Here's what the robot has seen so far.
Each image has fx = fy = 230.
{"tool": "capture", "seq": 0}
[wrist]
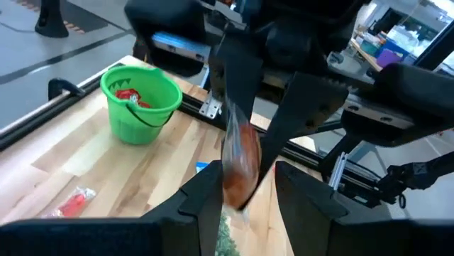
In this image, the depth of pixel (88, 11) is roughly 9 ft.
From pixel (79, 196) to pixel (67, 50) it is 8 ft.
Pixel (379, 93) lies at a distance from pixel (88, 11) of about 12 ft.
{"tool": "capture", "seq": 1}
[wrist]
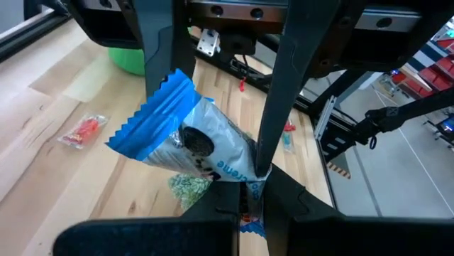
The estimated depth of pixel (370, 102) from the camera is 14 ft.
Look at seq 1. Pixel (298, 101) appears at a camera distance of 3 ft.
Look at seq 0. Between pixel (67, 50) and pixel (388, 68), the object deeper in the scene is pixel (67, 50).
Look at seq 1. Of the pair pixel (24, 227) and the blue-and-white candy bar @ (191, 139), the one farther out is pixel (24, 227).
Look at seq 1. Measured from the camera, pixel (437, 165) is 13 ft away.
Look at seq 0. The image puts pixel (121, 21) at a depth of 10 ft.
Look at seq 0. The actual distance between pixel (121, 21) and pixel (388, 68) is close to 12 ft.
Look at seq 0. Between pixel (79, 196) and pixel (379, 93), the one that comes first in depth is pixel (379, 93).
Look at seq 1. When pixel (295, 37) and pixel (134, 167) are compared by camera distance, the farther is pixel (134, 167).
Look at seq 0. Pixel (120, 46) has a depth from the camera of 8 ft.
